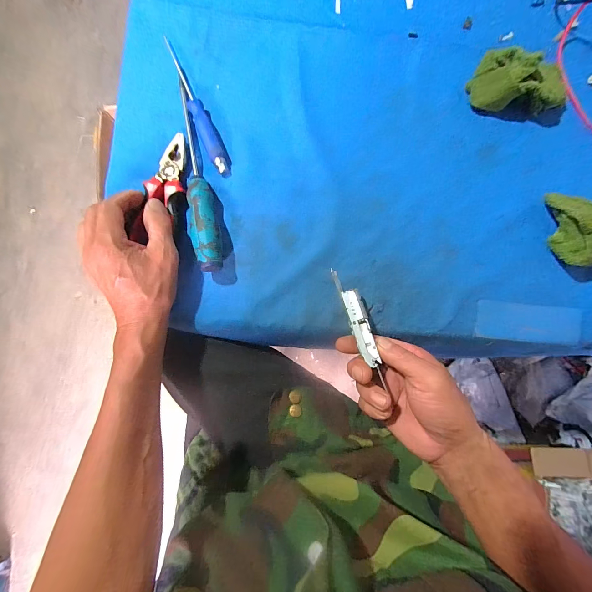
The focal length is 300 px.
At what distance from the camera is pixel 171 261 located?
30.0 cm

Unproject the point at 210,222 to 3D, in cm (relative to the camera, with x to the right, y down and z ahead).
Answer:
(-9.1, -7.9, 31.6)

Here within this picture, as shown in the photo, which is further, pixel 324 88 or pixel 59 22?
pixel 59 22

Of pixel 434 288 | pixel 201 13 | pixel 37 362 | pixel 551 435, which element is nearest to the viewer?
pixel 434 288

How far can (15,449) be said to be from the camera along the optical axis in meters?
0.951

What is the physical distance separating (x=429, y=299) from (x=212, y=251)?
244 millimetres

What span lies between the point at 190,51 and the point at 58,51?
1152mm

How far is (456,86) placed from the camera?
34.6 centimetres

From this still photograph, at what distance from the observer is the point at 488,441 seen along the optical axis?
0.843ft

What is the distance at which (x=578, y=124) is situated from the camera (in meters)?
0.343

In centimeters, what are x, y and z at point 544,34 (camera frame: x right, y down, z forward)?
(29.6, -31.1, 35.1)

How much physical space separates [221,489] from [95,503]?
0.176m

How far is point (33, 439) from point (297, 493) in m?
1.110

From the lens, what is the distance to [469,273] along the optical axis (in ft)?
1.112

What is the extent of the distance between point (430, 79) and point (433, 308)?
27.1 centimetres

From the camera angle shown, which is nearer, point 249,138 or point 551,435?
point 249,138

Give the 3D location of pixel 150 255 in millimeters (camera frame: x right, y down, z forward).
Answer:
(-144, -40, 292)

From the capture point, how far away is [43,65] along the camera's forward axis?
1.047m

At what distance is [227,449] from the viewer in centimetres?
36.6

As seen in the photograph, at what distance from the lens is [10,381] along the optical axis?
3.120 feet

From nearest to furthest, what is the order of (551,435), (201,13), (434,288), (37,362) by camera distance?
(434,288) → (201,13) → (551,435) → (37,362)

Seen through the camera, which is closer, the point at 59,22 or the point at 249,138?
the point at 249,138

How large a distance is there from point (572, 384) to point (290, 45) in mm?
1012
